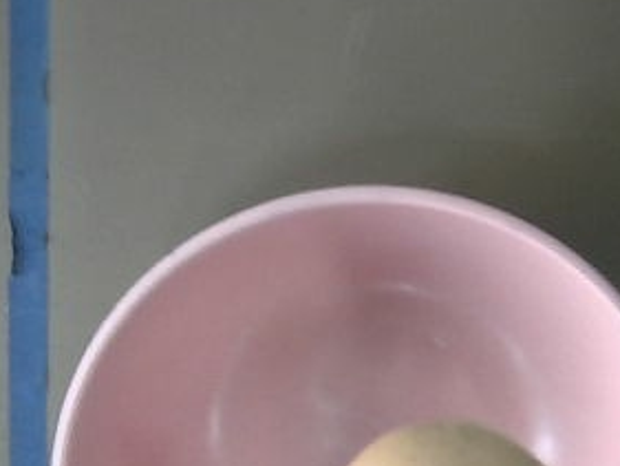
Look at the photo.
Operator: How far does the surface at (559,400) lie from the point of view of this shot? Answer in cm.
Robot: 24.1 centimeters
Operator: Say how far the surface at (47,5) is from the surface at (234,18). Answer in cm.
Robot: 4.6 centimeters
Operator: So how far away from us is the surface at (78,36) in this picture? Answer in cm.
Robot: 25.9 centimeters
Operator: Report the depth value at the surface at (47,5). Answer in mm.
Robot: 258 millimeters
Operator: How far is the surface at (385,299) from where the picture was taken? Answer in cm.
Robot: 24.8 centimeters
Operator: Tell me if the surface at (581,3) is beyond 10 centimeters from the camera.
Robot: yes
